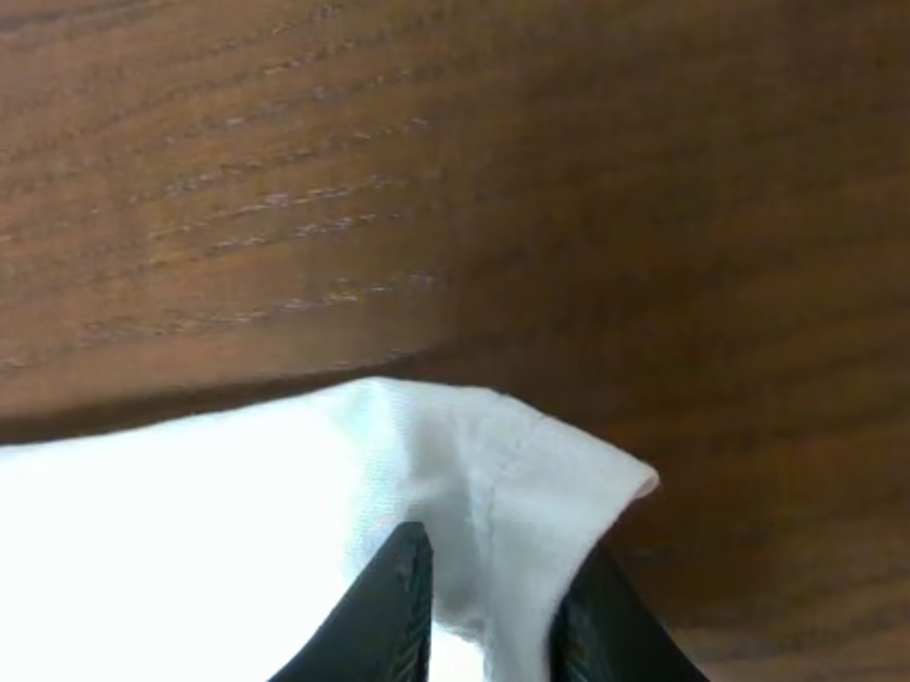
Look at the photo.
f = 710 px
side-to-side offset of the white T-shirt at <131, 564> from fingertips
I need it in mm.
left: 56 mm

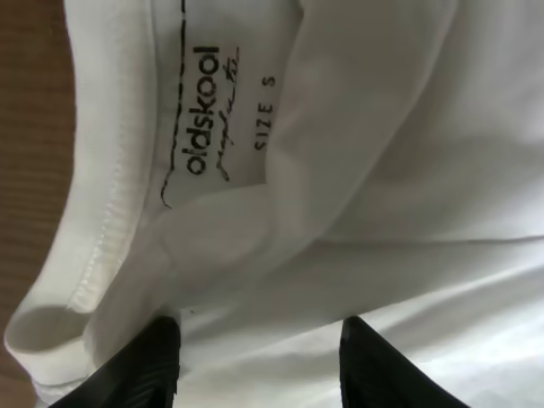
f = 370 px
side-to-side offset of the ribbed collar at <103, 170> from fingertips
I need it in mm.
left: 40 mm

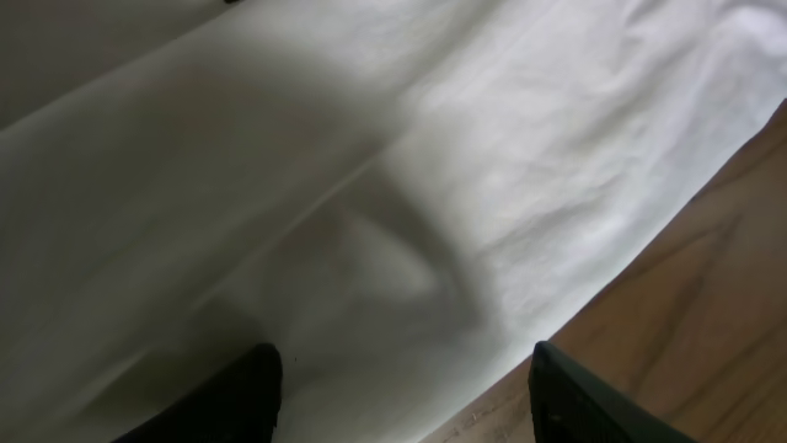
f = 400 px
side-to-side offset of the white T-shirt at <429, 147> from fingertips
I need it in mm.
right: 10 mm

